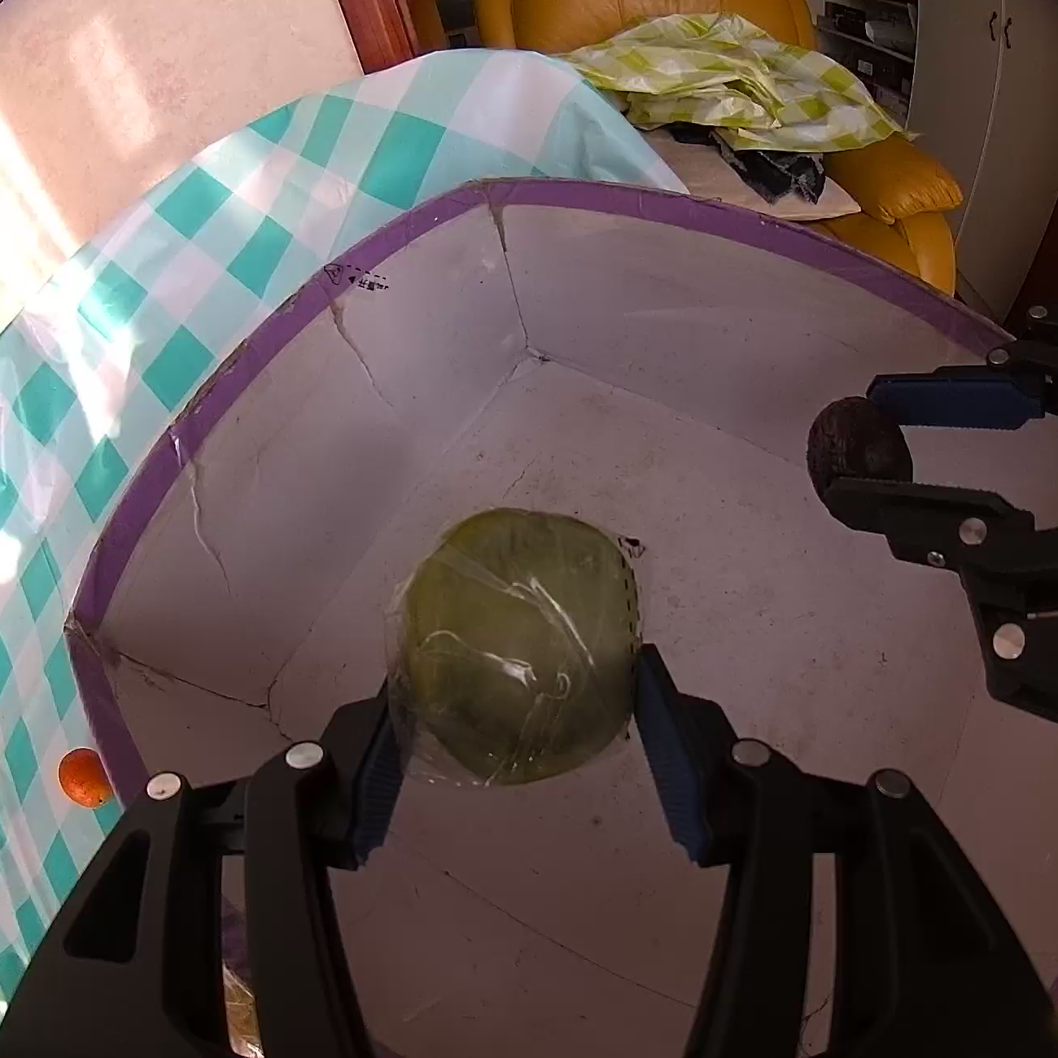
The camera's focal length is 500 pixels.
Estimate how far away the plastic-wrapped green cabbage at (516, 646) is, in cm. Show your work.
Real size: about 5.8 cm
Edges: (507, 783), (526, 511)
Size in the image = sqrt((526 - 507)^2 + (783 - 511)^2) = 273 px
Distance = focal length * real size / size in the image = 500 * 5.8 / 273 = 10.6 cm
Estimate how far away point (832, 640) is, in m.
0.182
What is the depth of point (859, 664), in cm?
17.5
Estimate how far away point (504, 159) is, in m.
0.207
